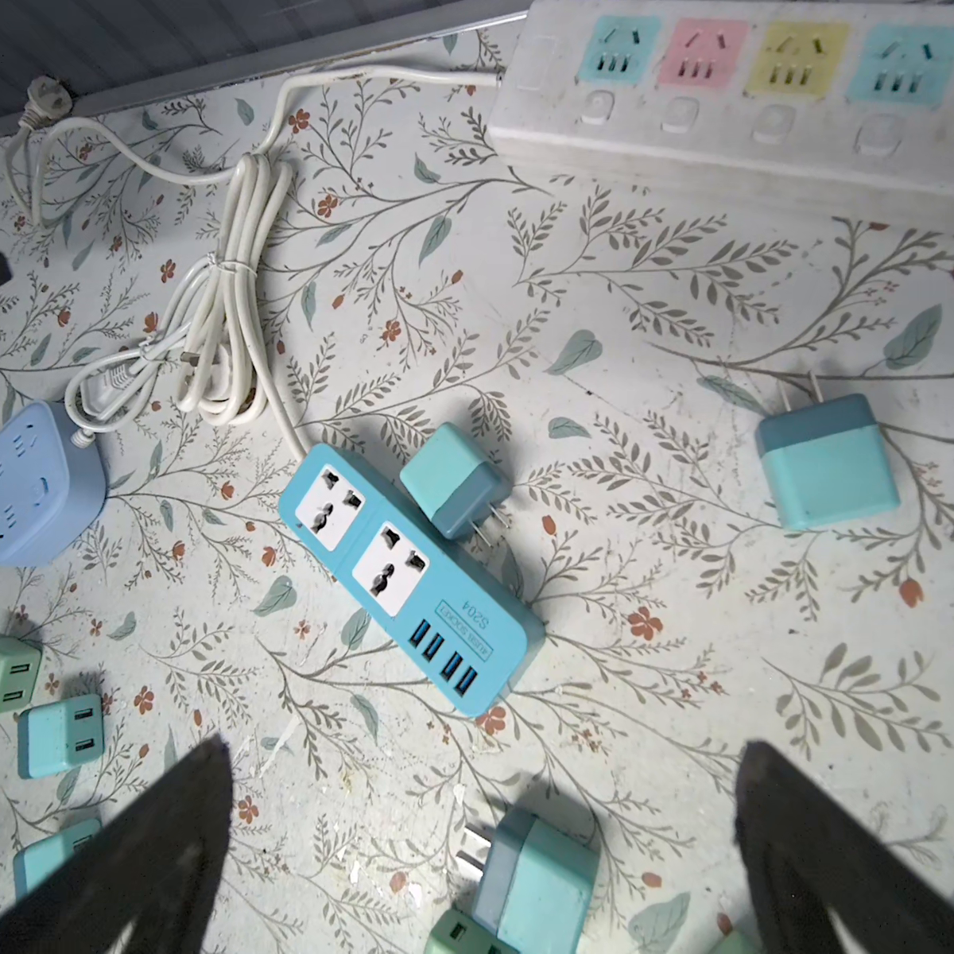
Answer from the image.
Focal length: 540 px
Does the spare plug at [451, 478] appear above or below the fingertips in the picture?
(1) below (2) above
2
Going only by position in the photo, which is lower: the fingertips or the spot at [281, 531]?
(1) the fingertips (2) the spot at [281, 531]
1
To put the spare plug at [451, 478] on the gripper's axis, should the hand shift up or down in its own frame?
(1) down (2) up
1
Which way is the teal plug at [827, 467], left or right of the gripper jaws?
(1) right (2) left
1
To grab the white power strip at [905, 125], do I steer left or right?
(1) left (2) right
2
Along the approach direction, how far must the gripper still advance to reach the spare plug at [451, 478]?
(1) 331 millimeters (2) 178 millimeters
2
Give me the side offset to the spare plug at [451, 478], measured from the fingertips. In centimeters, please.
left by 1.4 centimeters
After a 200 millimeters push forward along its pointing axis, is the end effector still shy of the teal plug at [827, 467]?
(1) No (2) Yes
1
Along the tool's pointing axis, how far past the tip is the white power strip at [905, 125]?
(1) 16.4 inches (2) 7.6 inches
2
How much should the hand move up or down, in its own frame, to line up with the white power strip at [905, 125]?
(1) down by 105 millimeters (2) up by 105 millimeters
2
